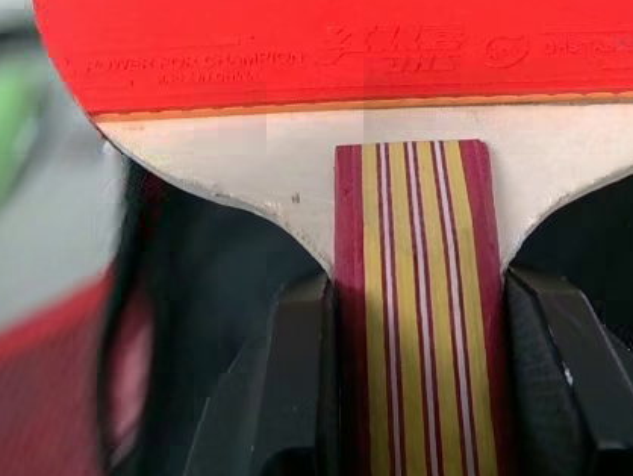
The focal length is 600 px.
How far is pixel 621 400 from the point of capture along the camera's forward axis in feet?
0.200

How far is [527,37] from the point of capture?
10.2 cm

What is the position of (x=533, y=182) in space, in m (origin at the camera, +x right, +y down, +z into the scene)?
(0.036, -0.009, 0.097)

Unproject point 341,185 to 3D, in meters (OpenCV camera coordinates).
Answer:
(0.004, -0.008, 0.095)

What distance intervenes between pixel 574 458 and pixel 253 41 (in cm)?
8.3

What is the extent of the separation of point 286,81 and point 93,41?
0.117ft

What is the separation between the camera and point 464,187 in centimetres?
9.1

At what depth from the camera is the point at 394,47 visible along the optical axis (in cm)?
10.4

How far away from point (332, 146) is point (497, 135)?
0.028 meters

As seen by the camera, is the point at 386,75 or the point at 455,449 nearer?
the point at 455,449

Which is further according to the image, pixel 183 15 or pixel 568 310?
pixel 183 15

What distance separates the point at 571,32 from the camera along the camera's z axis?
0.102 meters

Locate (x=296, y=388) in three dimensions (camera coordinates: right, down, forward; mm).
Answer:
(-2, 16, 64)

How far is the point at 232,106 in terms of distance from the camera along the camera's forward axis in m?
0.106

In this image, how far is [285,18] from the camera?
107 mm

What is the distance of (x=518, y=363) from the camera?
0.076 metres

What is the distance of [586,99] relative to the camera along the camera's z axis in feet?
0.331

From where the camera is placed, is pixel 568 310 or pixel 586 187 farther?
pixel 586 187

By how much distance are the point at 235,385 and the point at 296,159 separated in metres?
0.045

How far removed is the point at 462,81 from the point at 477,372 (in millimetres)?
52

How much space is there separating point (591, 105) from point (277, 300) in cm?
6.6
